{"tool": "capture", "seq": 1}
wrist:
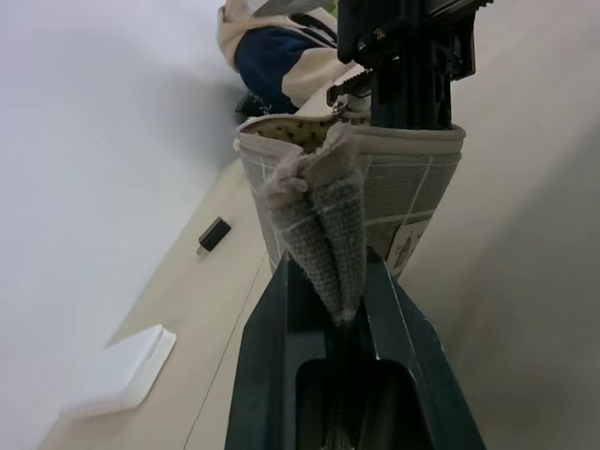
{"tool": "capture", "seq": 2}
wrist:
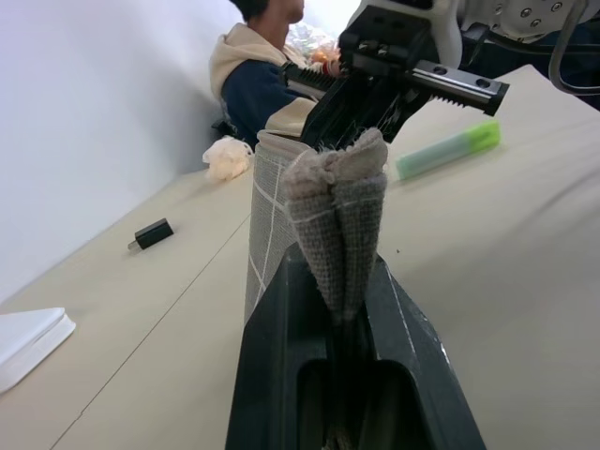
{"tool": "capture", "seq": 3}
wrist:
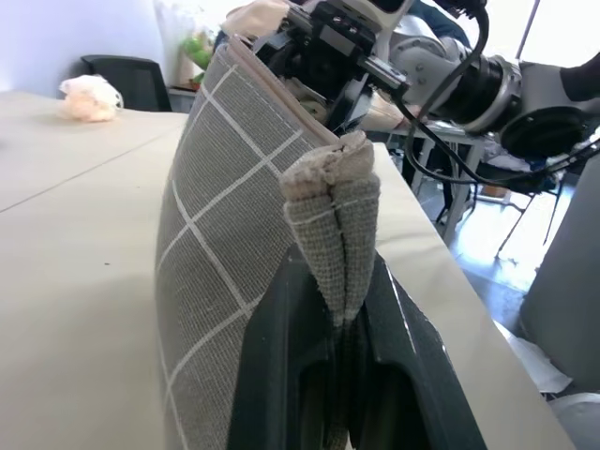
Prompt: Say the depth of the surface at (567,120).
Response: 11.5 in

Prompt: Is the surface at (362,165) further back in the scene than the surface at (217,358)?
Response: no

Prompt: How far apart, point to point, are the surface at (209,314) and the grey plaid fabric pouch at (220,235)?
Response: 1.1 in

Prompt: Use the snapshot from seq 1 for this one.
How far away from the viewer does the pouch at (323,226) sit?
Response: 2.4 in

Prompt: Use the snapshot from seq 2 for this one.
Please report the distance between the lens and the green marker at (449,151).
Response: 15.1 in

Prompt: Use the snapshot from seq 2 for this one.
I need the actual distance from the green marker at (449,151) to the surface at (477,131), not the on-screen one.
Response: 1.3 in

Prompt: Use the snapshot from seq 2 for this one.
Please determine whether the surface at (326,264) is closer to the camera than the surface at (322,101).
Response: yes

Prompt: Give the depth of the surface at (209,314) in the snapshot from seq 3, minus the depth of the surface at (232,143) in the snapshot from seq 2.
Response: -21.2 in

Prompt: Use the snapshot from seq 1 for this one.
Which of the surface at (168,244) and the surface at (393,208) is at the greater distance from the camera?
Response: the surface at (168,244)

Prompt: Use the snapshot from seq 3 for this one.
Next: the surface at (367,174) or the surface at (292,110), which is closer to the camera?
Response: the surface at (367,174)

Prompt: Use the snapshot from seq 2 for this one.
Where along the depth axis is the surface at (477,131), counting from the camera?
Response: 14.9 in

